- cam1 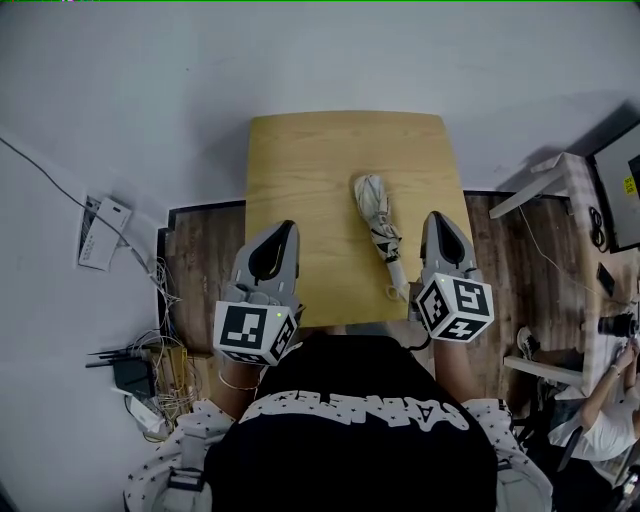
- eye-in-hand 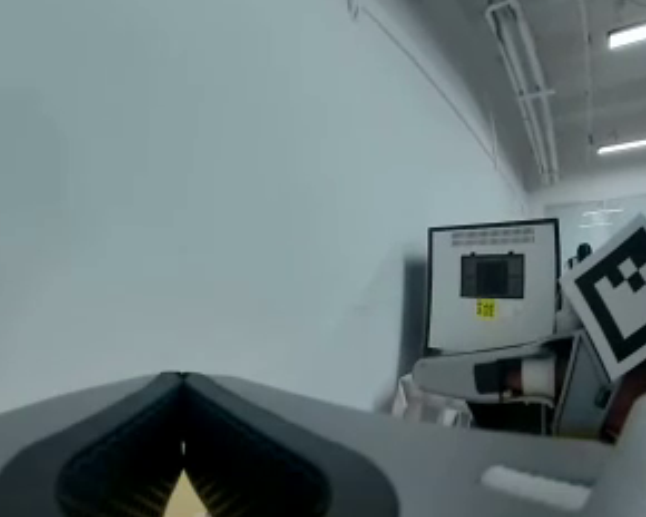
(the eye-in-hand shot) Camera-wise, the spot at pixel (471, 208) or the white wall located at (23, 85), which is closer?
white wall located at (23, 85)
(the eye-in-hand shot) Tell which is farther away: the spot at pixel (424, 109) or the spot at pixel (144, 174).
spot at pixel (424, 109)
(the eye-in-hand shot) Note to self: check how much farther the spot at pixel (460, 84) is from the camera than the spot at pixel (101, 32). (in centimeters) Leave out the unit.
202.7
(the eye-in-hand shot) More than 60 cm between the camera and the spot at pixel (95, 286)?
no
